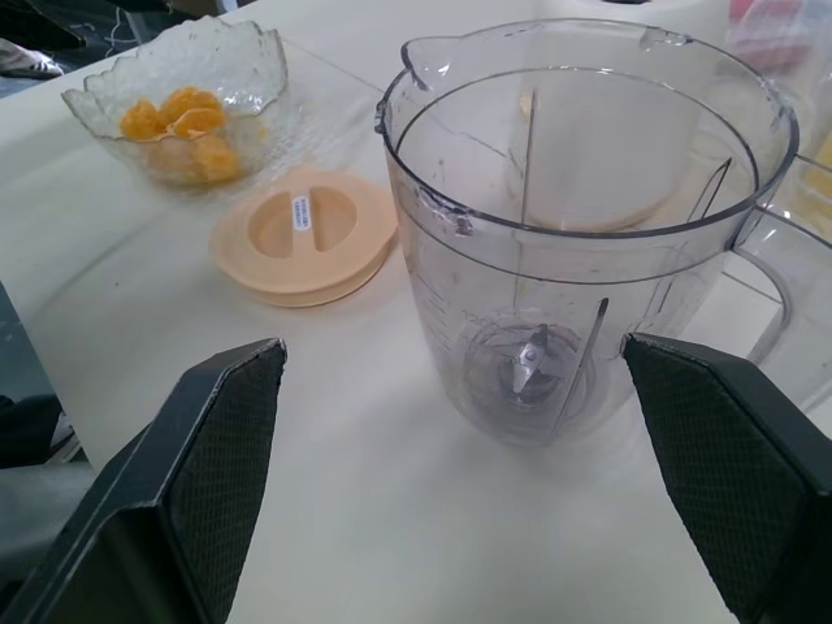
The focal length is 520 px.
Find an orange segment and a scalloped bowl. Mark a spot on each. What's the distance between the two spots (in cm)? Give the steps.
Orange segment: pixel (186, 98), depth ≈ 45.8 cm
Scalloped bowl: pixel (235, 61), depth ≈ 47.8 cm
Difference across the image ≈ 5.7 cm
Depth difference = 47.8 - 45.8 = 2.0 cm
Straight-line distance = sqrt(difference across the image^2 + depth difference^2) = sqrt(5.7^2 + 2.0^2) = 6.0 cm
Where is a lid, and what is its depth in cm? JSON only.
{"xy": [307, 239], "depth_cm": 35.0}
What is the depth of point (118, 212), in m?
0.417
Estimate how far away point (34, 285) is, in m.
0.377
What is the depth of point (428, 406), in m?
0.285
